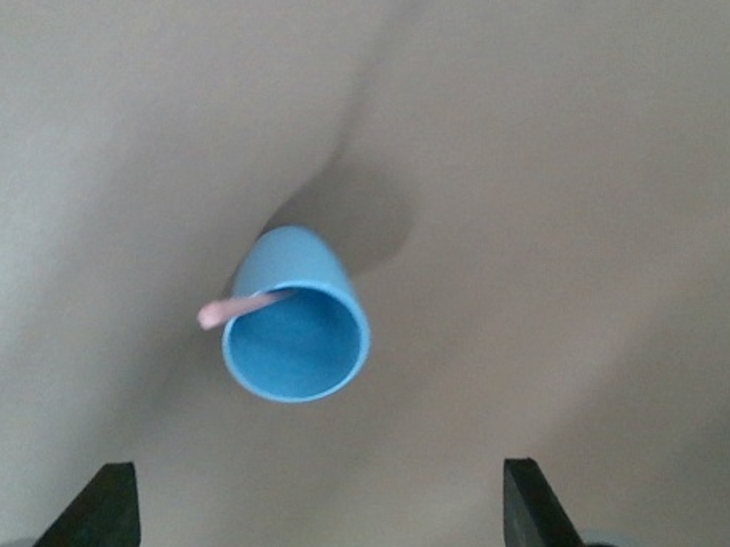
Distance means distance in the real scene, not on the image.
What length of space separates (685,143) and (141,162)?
1.216ft

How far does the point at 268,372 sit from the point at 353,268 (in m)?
0.107

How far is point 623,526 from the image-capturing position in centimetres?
61.4

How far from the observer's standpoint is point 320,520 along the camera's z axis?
1.782 ft

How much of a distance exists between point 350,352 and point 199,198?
0.460 ft

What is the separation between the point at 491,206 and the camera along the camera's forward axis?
1.419 ft

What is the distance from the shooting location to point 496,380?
504 millimetres

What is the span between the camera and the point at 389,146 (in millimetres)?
401

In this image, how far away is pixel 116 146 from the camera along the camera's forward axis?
372mm

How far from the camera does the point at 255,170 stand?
1.291ft

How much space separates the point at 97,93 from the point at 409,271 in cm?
23.3

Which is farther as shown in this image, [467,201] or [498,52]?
[467,201]

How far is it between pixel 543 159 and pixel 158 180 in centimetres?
25.5

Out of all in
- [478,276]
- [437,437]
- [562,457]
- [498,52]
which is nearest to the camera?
[498,52]

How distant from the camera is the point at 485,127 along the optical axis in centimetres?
40.5

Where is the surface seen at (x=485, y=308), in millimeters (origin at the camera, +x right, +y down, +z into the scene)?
(91, 26, 471)

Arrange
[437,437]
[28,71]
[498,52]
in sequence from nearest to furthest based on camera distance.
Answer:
[28,71] → [498,52] → [437,437]

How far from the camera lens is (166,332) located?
436mm

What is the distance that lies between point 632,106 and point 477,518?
14.97 inches

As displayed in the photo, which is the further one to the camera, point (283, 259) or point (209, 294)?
point (209, 294)

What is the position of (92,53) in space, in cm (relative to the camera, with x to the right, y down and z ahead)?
(-15.6, -12.5, 34.6)

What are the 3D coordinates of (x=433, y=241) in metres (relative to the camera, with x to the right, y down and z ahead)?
(0.048, -0.023, 0.437)
